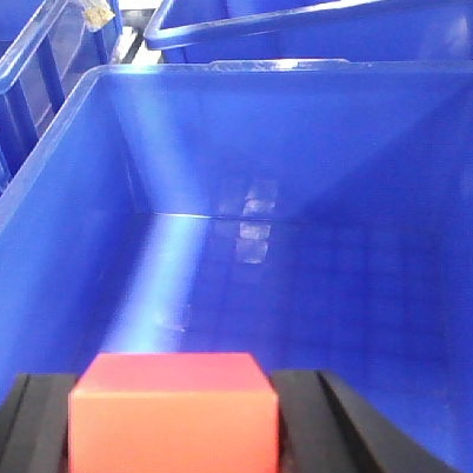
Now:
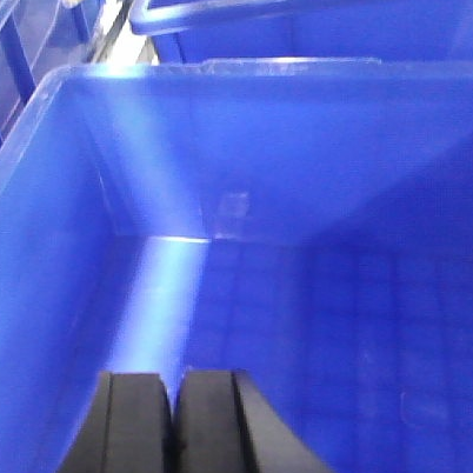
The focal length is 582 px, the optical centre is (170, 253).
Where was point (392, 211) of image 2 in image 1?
[363, 187]
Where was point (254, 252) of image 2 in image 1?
[250, 226]
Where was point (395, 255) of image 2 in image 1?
[368, 228]
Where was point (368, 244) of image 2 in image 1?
[345, 217]
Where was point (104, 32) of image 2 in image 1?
[121, 57]
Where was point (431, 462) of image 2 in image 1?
[389, 378]
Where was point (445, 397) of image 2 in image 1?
[403, 331]
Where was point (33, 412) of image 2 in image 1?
[66, 341]
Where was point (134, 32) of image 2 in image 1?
[149, 48]
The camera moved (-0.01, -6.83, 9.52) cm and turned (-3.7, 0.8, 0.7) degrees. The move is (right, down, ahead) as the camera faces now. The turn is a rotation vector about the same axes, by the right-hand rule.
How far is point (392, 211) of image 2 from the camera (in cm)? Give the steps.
Same point in image 1: (363, 187)
Lens distortion: small
Corrected for the turn = (363, 187) rotated by (3.7, -0.8, -0.7) degrees = (355, 147)
Disparity in y = 147 - 211 = -64 px
Pixels from centre = 147 - 253 = -106 px
Depth = (focal length * move down - pixels from centre * move ahead) / disparity = (582 * (-6.83) - (-106) * 9.52) / (-64) = (-3975.06 - (-1009.12)) / (-64) = -2965.94 / (-64) = 46.3 cm
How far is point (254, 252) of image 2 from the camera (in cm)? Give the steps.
Same point in image 1: (250, 226)
Lens distortion: small
Corrected for the turn = (250, 226) rotated by (3.7, -0.8, -0.7) degrees = (242, 187)
Disparity in y = 187 - 252 = -65 px
Pixels from centre = 187 - 253 = -66 px
Depth = (focal length * move down - pixels from centre * move ahead) / disparity = (582 * (-6.83) - (-66) * 9.52) / (-65) = (-3975.06 - (-628.32)) / (-65) = -3346.74 / (-65) = 51.5 cm
